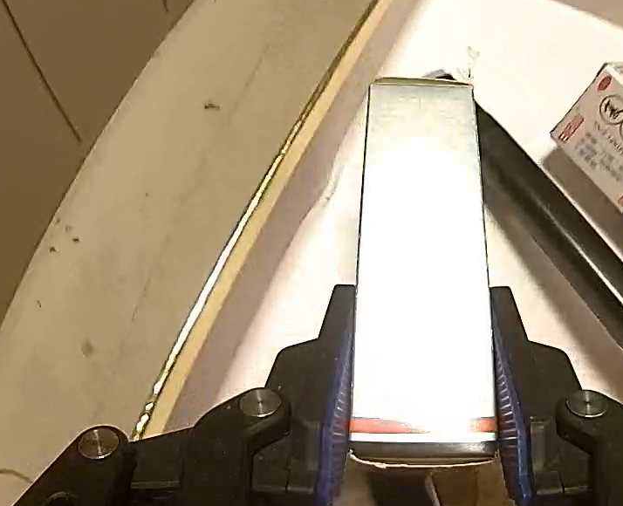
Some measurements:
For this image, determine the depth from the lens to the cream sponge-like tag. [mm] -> No cream sponge-like tag in view.
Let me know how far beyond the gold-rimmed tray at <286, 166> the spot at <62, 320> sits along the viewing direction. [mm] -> 768 mm.
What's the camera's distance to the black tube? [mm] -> 138 mm.
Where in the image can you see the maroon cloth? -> Maroon cloth not found.
